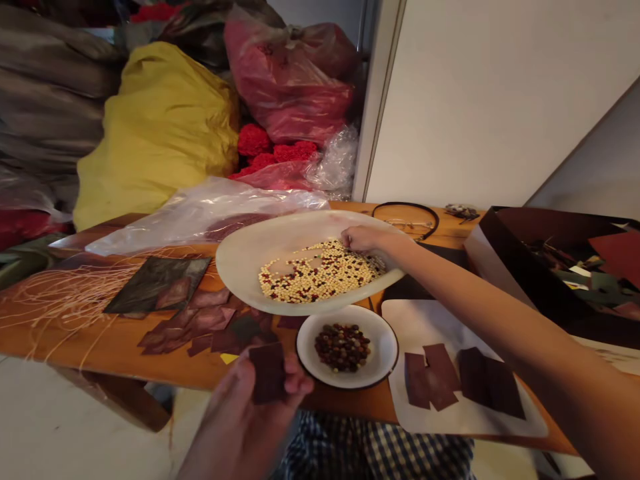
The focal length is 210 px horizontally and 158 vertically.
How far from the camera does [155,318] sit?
1.014ft

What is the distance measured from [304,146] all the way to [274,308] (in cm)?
76.2

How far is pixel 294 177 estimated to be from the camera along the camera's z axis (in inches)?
31.41

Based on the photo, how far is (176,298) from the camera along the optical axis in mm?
338

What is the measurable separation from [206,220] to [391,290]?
1.668 ft

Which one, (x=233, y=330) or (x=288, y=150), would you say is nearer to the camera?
(x=233, y=330)

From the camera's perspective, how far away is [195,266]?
0.410 m

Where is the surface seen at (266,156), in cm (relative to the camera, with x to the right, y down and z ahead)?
(-20.0, -41.1, 79.7)

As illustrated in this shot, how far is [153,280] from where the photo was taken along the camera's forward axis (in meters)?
0.377

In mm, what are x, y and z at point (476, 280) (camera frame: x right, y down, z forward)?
(167, 58, 220)

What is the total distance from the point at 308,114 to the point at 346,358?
33.93 inches

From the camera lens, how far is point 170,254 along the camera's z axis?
44.9cm

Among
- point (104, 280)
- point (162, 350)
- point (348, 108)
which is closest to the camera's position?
point (162, 350)

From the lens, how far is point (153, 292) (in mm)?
353

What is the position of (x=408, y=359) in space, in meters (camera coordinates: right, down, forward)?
(0.104, 0.185, 0.240)

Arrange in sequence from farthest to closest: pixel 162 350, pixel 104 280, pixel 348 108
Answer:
pixel 348 108 > pixel 104 280 > pixel 162 350

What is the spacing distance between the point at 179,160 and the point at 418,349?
3.047 feet

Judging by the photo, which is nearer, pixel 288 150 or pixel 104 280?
pixel 104 280

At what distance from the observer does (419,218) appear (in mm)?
589

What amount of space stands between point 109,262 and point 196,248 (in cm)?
15.8

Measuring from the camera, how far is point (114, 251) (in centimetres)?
46.1

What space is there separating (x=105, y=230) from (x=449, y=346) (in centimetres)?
77.1

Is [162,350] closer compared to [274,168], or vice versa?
[162,350]
